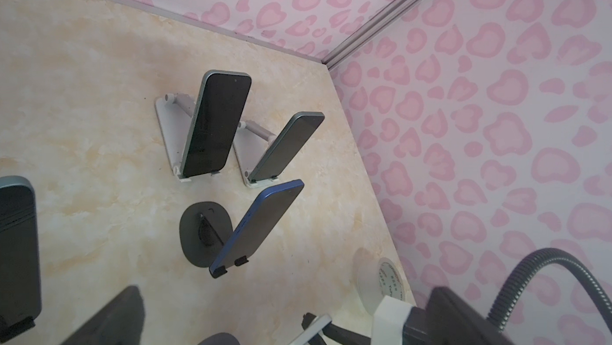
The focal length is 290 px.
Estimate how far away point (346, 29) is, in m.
0.808
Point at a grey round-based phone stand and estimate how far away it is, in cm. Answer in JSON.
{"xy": [206, 231], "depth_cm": 40.8}
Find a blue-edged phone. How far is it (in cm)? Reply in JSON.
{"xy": [270, 205], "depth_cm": 31.7}
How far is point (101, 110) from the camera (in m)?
0.379
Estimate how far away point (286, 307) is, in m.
0.451
